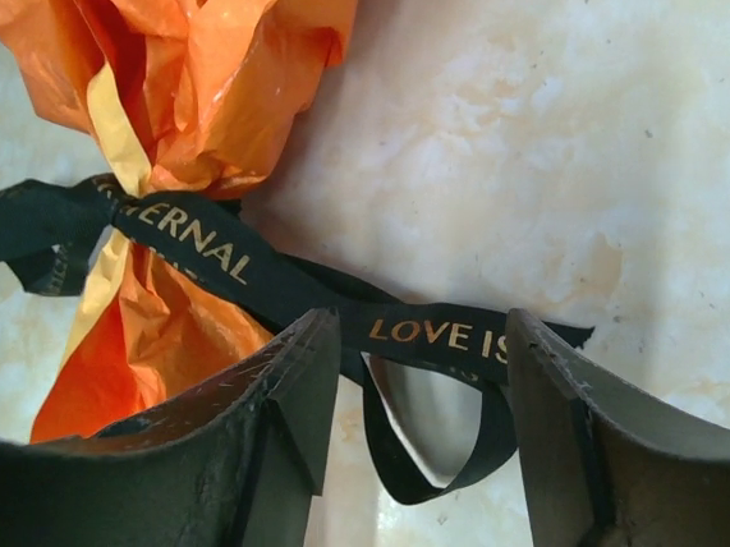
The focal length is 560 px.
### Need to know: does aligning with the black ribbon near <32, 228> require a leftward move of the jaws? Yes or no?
yes

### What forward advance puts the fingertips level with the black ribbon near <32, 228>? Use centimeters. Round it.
~6 cm

